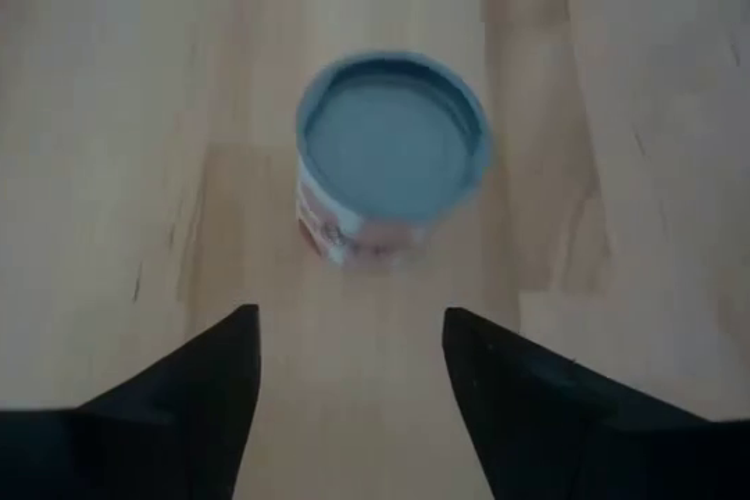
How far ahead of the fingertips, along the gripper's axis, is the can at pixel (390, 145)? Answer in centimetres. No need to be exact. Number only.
6
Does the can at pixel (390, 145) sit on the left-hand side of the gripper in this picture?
No
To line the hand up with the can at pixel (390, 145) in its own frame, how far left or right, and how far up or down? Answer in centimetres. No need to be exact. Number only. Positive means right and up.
(1, 4)
